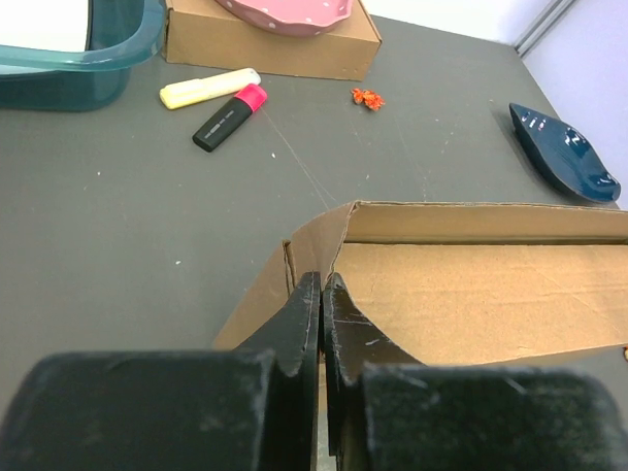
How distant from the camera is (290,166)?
1.418 ft

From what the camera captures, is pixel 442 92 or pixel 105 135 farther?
pixel 442 92

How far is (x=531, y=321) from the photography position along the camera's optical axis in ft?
0.63

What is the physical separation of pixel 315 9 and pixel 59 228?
0.36 metres

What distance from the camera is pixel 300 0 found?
0.47 meters

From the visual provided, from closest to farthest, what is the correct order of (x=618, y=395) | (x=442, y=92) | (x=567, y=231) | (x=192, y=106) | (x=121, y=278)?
(x=567, y=231)
(x=121, y=278)
(x=192, y=106)
(x=618, y=395)
(x=442, y=92)

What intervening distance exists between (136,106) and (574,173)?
629 mm

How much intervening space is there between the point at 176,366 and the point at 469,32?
0.90 meters

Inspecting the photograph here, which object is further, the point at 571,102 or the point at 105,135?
the point at 571,102

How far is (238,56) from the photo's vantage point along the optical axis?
1.498 feet

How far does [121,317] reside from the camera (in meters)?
0.30

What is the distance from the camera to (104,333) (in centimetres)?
29.3

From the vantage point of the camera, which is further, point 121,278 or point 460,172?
point 460,172

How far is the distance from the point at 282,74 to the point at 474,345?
420mm

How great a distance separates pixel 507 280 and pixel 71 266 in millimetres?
301

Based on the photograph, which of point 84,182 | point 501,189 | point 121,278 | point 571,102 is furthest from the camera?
point 571,102

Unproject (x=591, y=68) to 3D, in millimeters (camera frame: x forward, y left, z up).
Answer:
(727, -514, 309)

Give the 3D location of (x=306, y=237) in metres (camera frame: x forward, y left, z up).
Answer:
(0.154, 0.003, -0.001)

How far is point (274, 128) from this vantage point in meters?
0.45

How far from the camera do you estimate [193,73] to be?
0.44m

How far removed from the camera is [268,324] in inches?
3.81

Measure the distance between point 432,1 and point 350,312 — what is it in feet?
2.46

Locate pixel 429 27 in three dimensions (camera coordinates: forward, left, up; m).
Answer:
(0.722, -0.211, 0.380)
